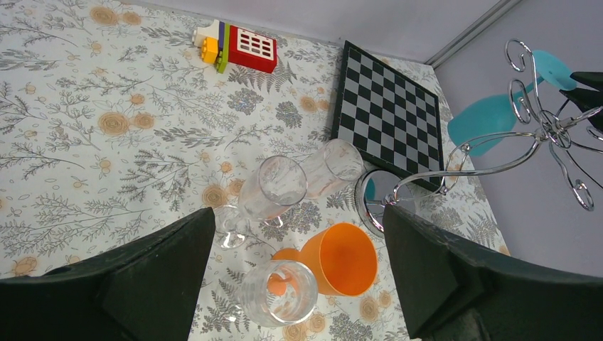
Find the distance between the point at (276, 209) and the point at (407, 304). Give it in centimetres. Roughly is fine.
20 cm
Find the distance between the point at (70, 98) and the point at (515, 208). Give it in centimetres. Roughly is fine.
98 cm
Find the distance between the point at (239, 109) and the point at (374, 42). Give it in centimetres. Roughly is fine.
46 cm
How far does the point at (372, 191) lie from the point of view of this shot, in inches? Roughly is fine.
24 in
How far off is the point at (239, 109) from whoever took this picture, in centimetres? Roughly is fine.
56 cm
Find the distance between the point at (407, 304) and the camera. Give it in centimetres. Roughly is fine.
12 cm
